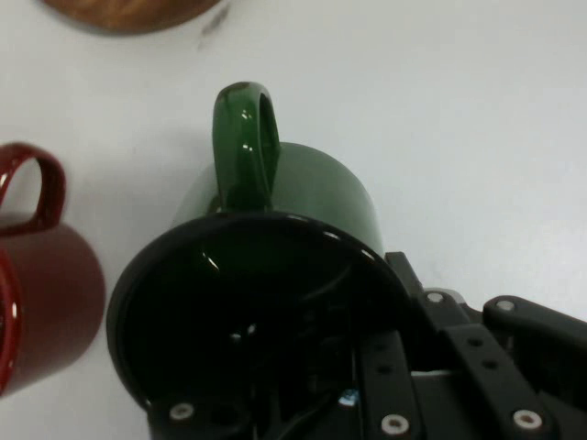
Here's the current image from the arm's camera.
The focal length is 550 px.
| distance point (x=525, y=60) to the red mug at pixel (x=41, y=274) (centimeters) | 24.9 |
| deeper of the red mug at pixel (x=41, y=274) and point (x=62, y=74) | point (x=62, y=74) |
| point (x=530, y=287) camera distance (centimeters) | 28.0 |
| est. distance point (x=10, y=42) to point (x=100, y=142) (centimeters) | 7.3 |
